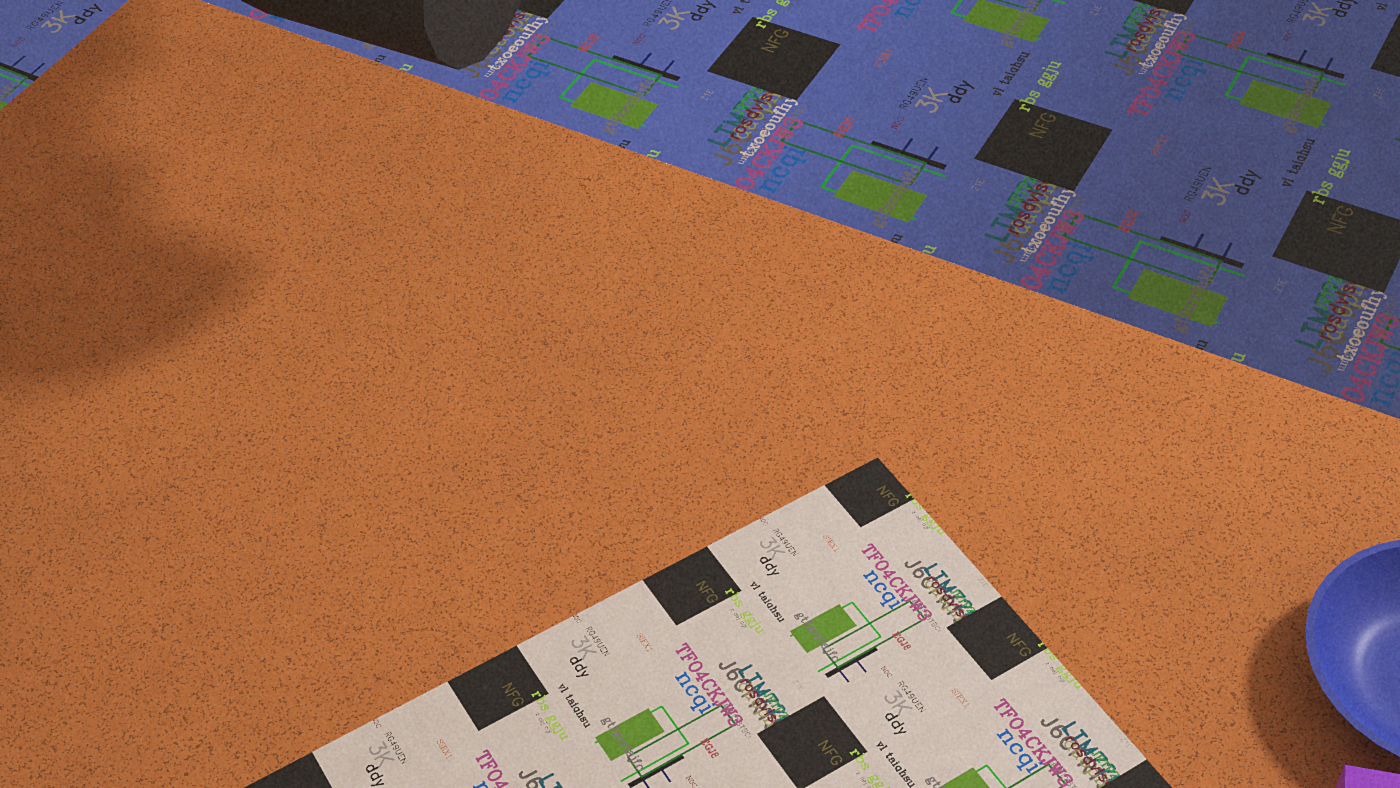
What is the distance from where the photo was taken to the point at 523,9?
86.70 inches

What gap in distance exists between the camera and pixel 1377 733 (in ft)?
2.237

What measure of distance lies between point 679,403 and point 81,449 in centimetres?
24.6

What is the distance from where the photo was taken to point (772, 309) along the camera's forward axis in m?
0.845

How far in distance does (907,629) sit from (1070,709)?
6.6 centimetres

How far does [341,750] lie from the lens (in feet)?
2.332

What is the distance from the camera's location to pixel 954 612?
0.738 metres

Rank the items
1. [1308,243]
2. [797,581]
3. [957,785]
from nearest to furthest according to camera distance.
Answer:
1. [957,785]
2. [797,581]
3. [1308,243]

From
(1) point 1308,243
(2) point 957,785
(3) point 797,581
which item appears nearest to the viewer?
(2) point 957,785

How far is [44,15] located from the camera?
7.335 ft

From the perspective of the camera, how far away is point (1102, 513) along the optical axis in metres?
0.765

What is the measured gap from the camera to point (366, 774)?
704 mm

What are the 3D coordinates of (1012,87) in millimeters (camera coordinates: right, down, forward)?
(328, -321, 2077)

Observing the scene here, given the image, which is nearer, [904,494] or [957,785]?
[957,785]

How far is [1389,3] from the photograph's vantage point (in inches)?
84.20

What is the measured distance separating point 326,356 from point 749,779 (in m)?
0.273

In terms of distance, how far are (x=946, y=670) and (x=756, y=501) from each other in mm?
105

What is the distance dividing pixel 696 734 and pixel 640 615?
5.6 centimetres

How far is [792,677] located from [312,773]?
0.175 m

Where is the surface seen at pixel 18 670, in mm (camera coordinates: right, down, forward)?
(-255, 103, 741)

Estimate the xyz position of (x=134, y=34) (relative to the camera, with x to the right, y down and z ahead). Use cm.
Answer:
(-28.3, -18.0, 99.0)

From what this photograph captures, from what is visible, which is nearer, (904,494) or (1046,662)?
(1046,662)

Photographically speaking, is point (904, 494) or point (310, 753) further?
point (904, 494)
